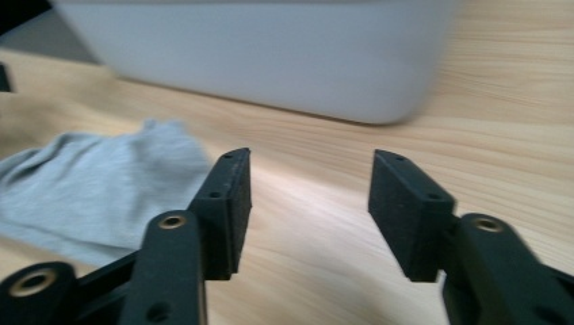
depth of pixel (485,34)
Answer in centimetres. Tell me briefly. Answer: Pixel (485,34) is at a depth of 22 centimetres.
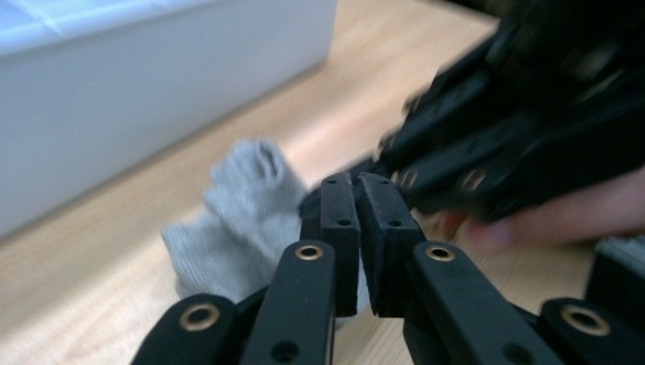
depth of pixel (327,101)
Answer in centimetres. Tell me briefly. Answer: Pixel (327,101) is at a depth of 24 centimetres.
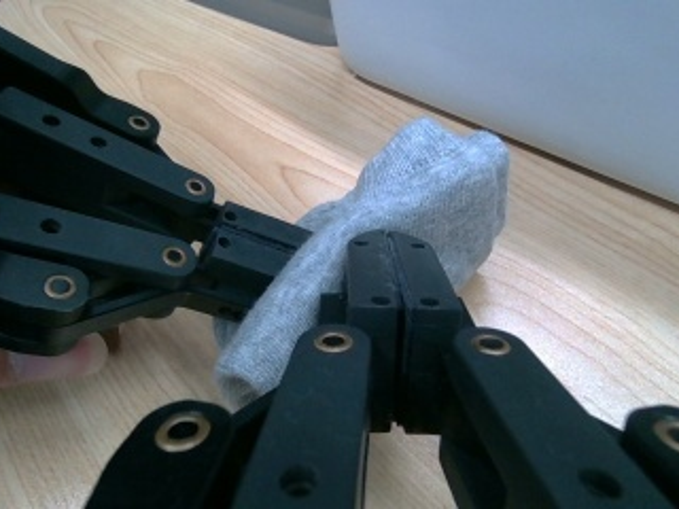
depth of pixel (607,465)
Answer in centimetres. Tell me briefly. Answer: Pixel (607,465) is at a depth of 5 centimetres.
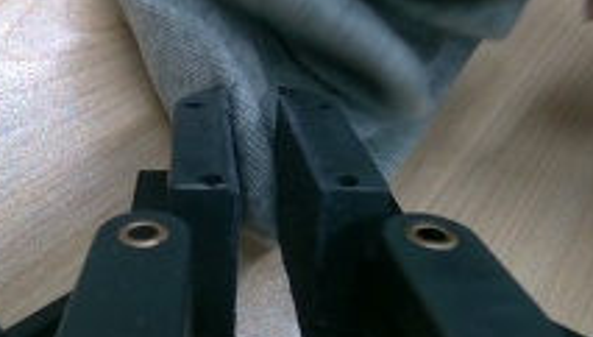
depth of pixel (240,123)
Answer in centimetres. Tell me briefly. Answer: Pixel (240,123) is at a depth of 10 centimetres.
